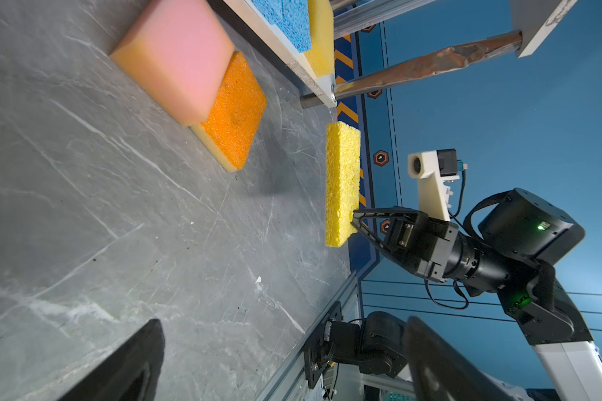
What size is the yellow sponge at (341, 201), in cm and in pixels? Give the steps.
Physical span ≈ 12.6 cm
Edges: (341, 244), (343, 123)
Apparent span = sqrt((343 - 341)^2 + (244 - 123)^2) = 121 px
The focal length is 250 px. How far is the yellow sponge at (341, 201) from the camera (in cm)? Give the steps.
Depth = focal length * physical span / apparent span = 250 * 12.6 / 121 = 26.0 cm
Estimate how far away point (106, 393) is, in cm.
6.5
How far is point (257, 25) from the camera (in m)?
0.249
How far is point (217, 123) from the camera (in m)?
0.240
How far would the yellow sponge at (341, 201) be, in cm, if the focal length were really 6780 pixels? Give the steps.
Depth = focal length * physical span / apparent span = 6780 * 12.6 / 121 = 706.0 cm
